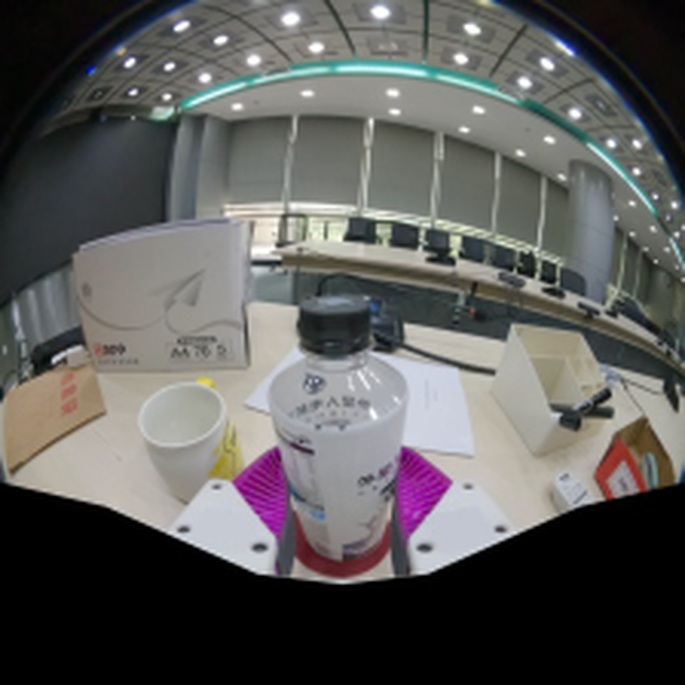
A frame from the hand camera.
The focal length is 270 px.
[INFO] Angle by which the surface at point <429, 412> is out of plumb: 90 degrees
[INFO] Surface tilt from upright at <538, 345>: 5 degrees
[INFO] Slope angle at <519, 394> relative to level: 88 degrees
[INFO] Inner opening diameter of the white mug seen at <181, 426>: 74 millimetres
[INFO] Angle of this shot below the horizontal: 26 degrees
